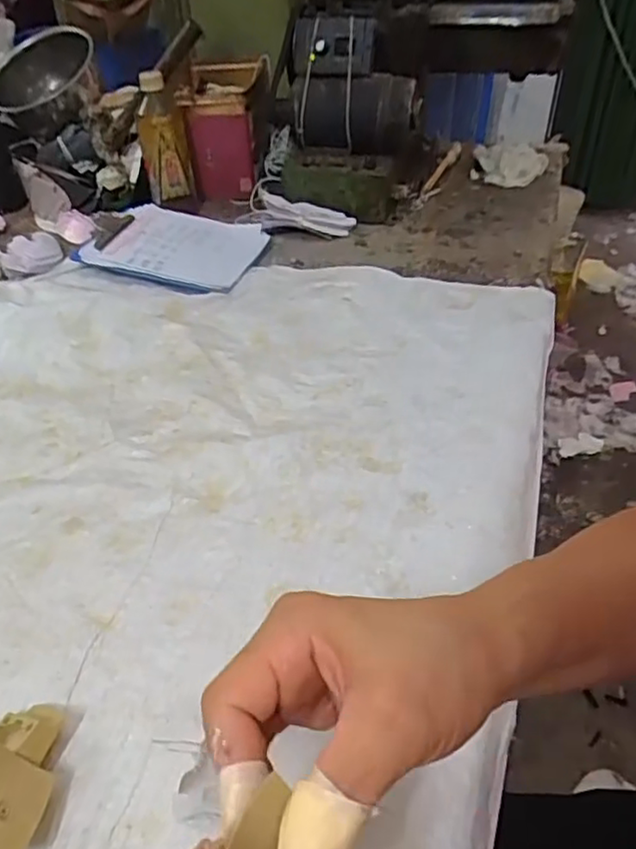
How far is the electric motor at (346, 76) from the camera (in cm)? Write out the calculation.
Edges: (356, 14), (356, 155)
Physical size ≈ 18.8 cm
Apparent size = 155 − 14 = 141 px
Focal length ≈ 630 px
Depth = focal length × physical size / apparent size = 630 × 18.8 / 141 = 84.0 cm
